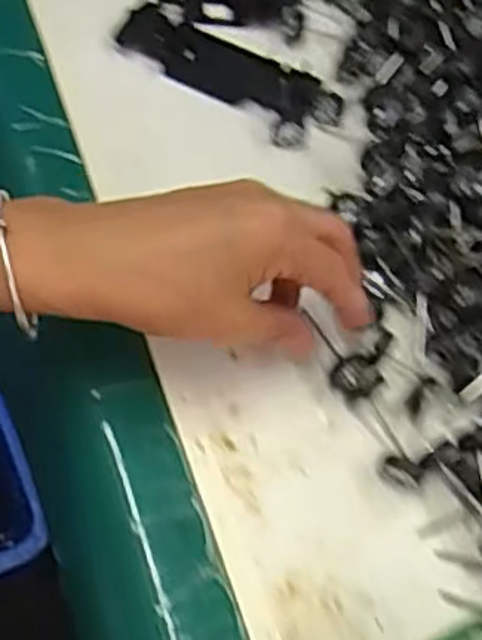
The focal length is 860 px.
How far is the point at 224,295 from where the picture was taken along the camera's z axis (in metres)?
0.352

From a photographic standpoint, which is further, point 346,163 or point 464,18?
point 464,18

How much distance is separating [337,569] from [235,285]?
0.128 meters

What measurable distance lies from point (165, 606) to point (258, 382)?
4.38 inches

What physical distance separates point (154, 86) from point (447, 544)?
0.291m

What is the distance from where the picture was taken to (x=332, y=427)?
1.356ft

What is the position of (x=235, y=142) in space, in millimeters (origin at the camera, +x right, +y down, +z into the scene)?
(-4, -102, 486)

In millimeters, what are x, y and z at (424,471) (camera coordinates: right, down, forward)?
(79, 65, 393)

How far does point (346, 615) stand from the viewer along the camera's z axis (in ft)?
1.205

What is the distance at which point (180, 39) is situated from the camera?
0.514 meters

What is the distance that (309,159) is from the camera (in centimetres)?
48.9

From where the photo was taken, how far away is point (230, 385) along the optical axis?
1.336 feet

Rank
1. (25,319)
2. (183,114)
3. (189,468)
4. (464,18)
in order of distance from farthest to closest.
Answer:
1. (464,18)
2. (183,114)
3. (189,468)
4. (25,319)

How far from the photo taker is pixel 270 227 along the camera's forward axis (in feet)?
1.132

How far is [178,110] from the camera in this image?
0.491 m

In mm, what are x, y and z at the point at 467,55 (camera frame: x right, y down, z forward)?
(134, -158, 513)

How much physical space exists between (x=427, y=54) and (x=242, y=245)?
24.6 centimetres

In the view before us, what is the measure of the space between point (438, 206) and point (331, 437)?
0.436ft

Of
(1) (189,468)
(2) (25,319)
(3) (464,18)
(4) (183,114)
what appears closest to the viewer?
(2) (25,319)

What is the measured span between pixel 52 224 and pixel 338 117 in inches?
8.78

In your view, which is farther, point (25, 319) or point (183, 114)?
point (183, 114)

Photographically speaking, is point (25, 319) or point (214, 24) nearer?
point (25, 319)

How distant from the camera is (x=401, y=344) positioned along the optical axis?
0.418m
